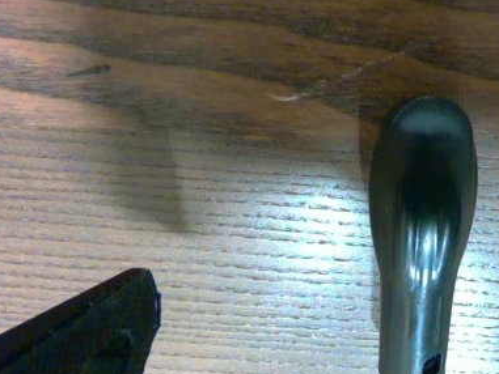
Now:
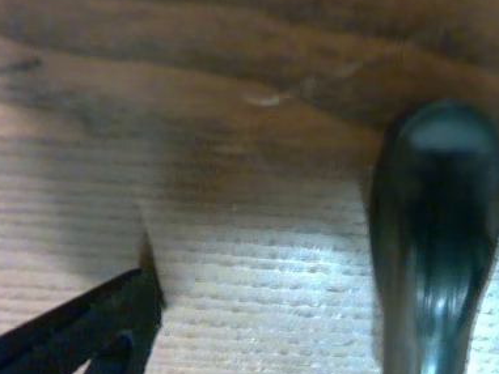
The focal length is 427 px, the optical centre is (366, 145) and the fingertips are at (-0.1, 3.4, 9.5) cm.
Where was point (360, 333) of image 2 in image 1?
[362, 299]
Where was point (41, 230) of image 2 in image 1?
[97, 207]
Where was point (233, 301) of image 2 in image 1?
[254, 270]
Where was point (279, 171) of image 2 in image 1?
[296, 156]
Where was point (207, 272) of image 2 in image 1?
[233, 243]
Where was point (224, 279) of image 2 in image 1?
[247, 249]
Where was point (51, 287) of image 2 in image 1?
[101, 257]
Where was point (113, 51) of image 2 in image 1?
[167, 59]
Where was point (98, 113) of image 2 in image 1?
[151, 108]
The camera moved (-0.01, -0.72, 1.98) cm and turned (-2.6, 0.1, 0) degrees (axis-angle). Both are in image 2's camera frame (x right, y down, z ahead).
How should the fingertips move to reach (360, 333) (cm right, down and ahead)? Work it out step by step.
Match in image 1: (362, 299)
Lens distortion: small
Corrected for the turn = (362, 299) rotated by (2.6, -0.1, 0) degrees = (361, 277)
Disparity in y = 277 - 333 = -56 px
Pixels from centre = 277 - 145 = 132 px
Depth = (focal length * move down - pixels from centre * move ahead) / disparity = (427 * (-0.72) - 132 * 1.98) / (-56) = (-307.44 - 261.36) / (-56) = -568.8 / (-56) = 10.2 cm
Right of the camera = (x - centre x) * depth / focal length = (360 - 366) * 10.2 / 427 = -0.1 cm
Down from the camera = (y - centre y) * depth / focal length = (333 - 145) * 10.2 / 427 = 4.5 cm
Offset = (right, down, depth) - fingertips = (-0.1, 4.5, 10.2) - (-0.1, 3.4, 9.5) = (0.0, 1.1, 0.7) cm
Is that point where the fingertips would close? maybe
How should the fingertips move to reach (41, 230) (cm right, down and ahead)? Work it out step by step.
Match in image 1: (97, 207)
Lens distortion: small
Corrected for the turn = (97, 207) rotated by (2.6, -0.1, 0) degrees = (97, 187)
Disparity in x = 97 - 41 = 56 px
Pixels from centre = 97 - 366 = -269 px
Depth = (focal length * move right - pixels from centre * move ahead) / disparity = (427 * (-0.01) - (-269) * 1.98) / 56 = (-4.27 - (-532.62)) / 56 = 528.35 / 56 = 9.4 cm
Right of the camera = (x - centre x) * depth / focal length = (41 - 366) * 9.4 / 427 = -7.2 cm
Down from the camera = (y - centre y) * depth / focal length = (230 - 145) * 9.4 / 427 = 1.9 cm
Offset = (right, down, depth) - fingertips = (-7.2, 1.9, 9.4) - (-0.1, 3.4, 9.5) = (-7.1, -1.5, -0.1) cm
Is that point where the fingertips would close? no
